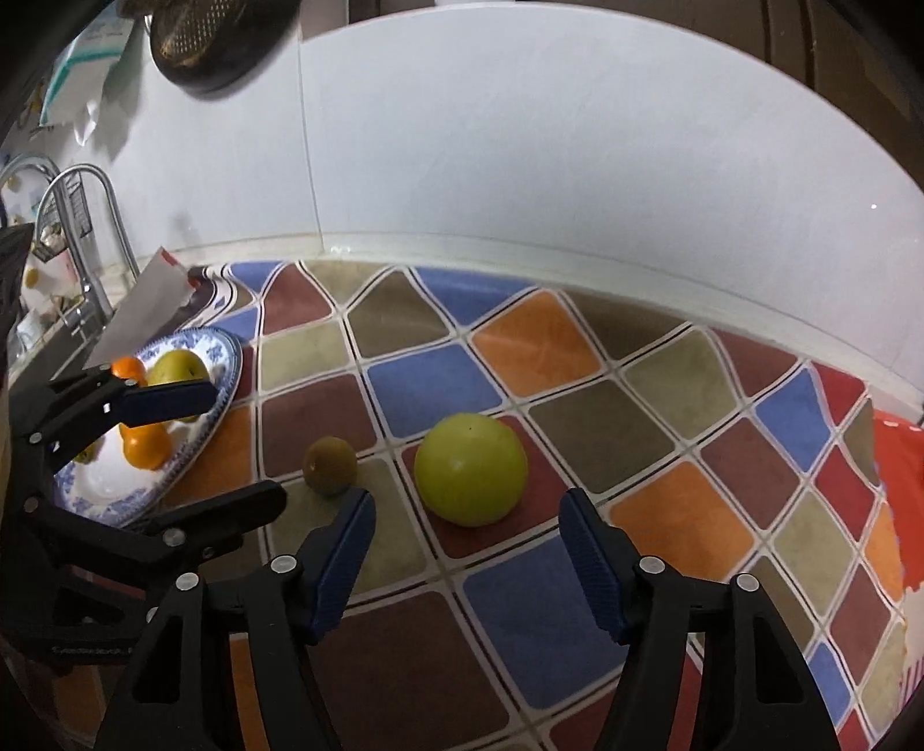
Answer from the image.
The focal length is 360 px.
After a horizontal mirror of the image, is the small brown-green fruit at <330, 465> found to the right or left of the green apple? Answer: Right.
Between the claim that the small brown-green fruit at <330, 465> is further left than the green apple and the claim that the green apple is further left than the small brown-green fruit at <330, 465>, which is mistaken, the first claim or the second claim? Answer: The second claim.
